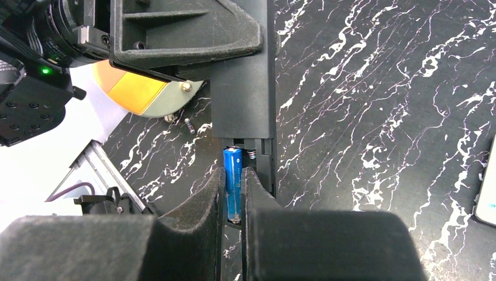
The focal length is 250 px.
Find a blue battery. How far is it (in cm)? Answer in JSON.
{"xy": [233, 161], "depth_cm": 14.0}
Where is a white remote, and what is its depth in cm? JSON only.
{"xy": [482, 208], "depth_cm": 31.9}
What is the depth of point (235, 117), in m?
0.135
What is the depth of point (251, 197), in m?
0.096
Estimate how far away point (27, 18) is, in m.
0.191
